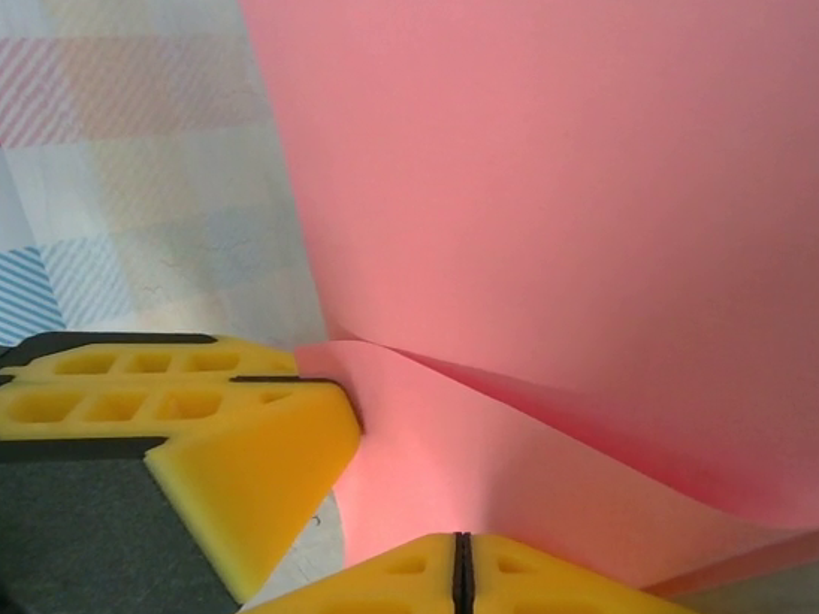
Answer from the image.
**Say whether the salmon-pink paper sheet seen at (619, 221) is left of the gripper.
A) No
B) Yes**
A

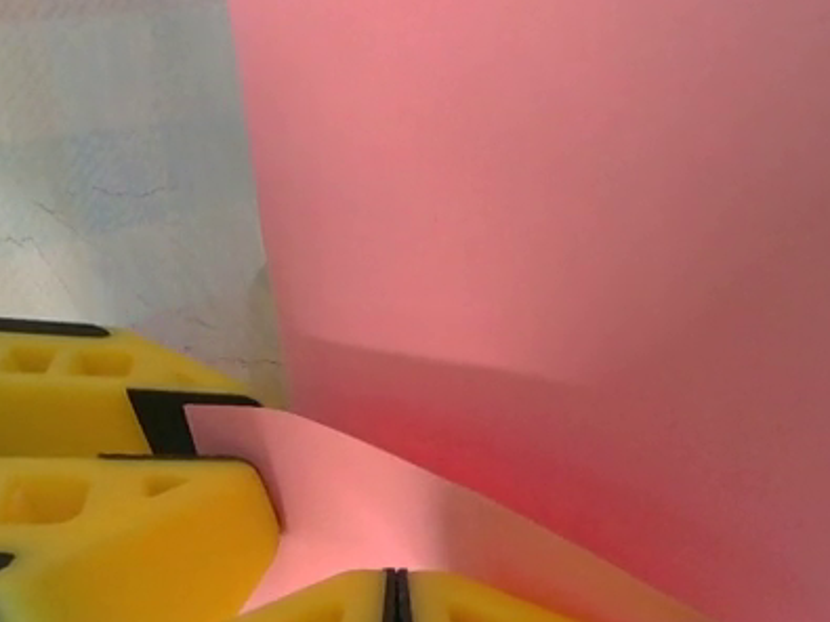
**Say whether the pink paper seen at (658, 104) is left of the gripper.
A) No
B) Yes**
A

